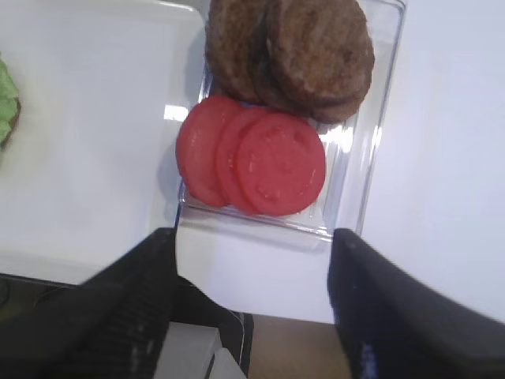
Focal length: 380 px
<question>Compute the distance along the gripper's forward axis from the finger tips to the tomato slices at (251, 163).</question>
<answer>0.156 m</answer>
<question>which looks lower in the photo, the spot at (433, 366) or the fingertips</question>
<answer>the spot at (433, 366)</answer>
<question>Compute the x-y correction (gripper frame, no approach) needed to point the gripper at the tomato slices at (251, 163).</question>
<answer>0.001 m left, 0.024 m down</answer>
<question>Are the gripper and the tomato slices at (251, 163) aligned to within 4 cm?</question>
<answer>yes</answer>
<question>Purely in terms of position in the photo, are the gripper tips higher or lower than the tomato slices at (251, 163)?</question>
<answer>lower</answer>
